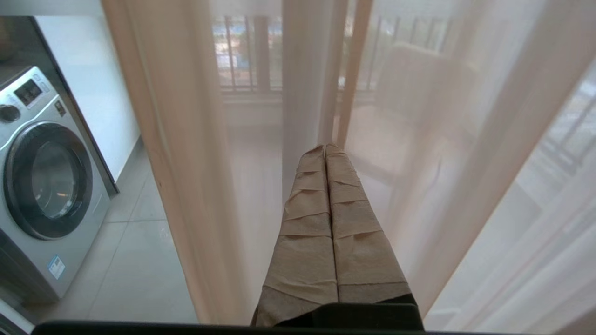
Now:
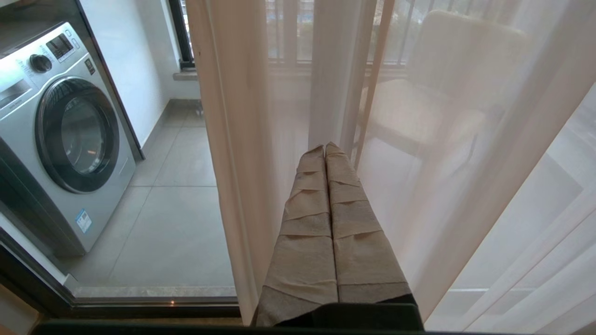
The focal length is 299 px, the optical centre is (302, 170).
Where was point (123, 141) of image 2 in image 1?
[96, 177]
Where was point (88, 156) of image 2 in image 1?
[58, 199]
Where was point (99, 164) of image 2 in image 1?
[71, 206]
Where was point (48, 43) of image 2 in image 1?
[17, 90]
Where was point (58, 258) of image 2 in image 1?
[26, 307]
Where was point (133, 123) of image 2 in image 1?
[106, 157]
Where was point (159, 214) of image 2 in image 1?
[136, 251]
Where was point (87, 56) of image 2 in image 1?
[57, 98]
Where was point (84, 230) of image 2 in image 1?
[56, 276]
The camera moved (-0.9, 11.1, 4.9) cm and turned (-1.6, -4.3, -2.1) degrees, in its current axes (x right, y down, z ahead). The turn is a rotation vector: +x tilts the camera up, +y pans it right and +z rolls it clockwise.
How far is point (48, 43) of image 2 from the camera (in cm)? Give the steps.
Match in image 1: (17, 90)
Lens distortion: too large to triangulate
Estimated depth ≈ 105.8 cm
